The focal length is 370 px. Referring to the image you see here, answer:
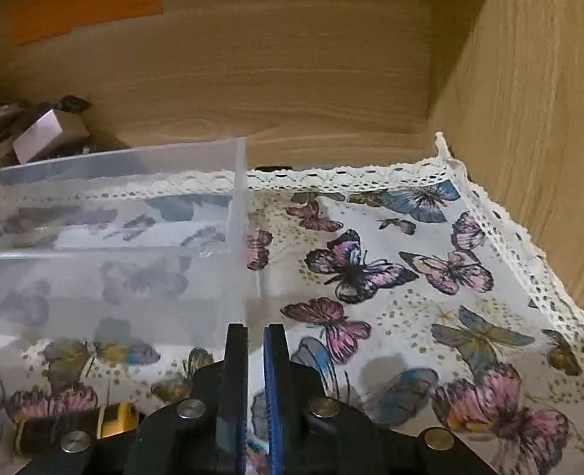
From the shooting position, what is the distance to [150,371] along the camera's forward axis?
185 millimetres

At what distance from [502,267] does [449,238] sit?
57 millimetres

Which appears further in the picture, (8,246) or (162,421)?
(8,246)

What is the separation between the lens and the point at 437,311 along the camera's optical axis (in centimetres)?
22.5

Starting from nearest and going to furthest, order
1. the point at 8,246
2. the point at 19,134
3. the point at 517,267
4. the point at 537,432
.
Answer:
the point at 537,432, the point at 517,267, the point at 8,246, the point at 19,134

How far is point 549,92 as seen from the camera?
0.20 metres

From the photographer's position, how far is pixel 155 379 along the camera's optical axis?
18.1 centimetres

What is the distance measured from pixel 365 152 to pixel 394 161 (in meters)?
0.04

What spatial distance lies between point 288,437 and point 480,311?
0.21 meters

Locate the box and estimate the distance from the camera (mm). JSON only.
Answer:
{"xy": [70, 294], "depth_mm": 175}

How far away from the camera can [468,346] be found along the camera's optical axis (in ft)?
0.60

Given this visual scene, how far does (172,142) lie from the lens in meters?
0.43

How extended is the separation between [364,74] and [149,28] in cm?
25.6

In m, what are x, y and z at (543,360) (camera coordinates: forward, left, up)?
(0.174, -0.154, -0.071)

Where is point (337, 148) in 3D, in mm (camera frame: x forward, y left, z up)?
(447, -58, 111)

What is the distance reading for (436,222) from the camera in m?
0.33

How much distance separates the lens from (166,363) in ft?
0.63
